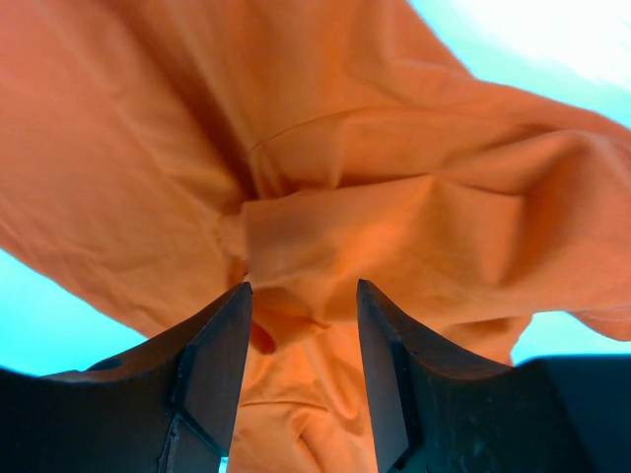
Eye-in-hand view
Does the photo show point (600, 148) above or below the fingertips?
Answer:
above
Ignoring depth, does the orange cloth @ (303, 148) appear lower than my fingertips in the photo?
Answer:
no
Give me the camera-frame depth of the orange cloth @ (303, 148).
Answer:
6.3 inches
